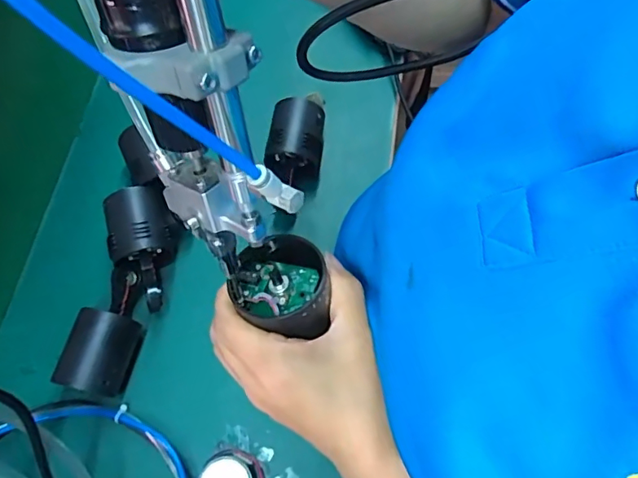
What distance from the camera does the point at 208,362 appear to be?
0.496 m

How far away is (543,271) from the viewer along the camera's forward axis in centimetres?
16.6

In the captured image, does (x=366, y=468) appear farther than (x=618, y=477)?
Yes

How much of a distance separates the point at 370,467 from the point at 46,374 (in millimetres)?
340

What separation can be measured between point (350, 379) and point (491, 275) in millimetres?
113

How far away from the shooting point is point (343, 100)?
53.3 cm

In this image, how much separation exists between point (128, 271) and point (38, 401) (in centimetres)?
13.4

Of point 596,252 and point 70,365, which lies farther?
point 70,365

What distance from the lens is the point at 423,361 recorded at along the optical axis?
19.5 cm

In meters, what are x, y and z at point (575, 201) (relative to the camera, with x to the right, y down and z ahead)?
(0.079, -0.012, 0.159)

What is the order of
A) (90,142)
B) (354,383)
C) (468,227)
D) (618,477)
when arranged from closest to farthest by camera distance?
(618,477), (468,227), (354,383), (90,142)

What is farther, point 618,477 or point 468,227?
point 468,227

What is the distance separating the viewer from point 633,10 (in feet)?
0.539

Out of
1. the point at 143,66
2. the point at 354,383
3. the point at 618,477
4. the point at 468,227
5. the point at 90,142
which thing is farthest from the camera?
the point at 90,142

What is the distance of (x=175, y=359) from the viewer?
489 millimetres

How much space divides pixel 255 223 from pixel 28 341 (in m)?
0.374

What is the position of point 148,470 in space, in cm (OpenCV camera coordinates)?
(-14.6, 19.7, 45.0)

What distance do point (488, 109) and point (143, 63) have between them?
0.131m

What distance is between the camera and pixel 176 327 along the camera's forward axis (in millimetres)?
497

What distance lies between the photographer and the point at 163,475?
1.481ft

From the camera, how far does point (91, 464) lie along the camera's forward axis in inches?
17.34

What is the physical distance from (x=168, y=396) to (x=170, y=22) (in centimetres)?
38.6

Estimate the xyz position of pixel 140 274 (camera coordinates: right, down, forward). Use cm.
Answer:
(-16.6, 3.2, 48.0)
